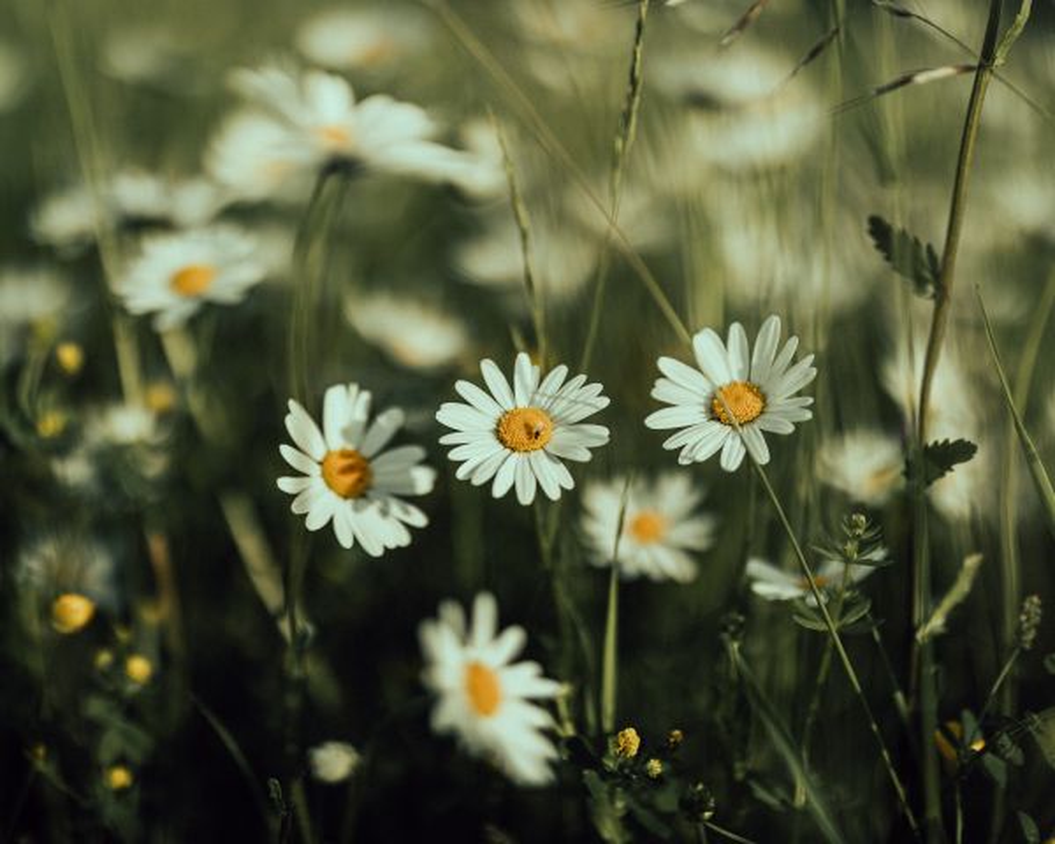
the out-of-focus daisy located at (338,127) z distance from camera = 336 millimetres
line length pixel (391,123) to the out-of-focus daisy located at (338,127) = 11 millimetres
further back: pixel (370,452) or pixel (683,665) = pixel (683,665)
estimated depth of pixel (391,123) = 333 millimetres
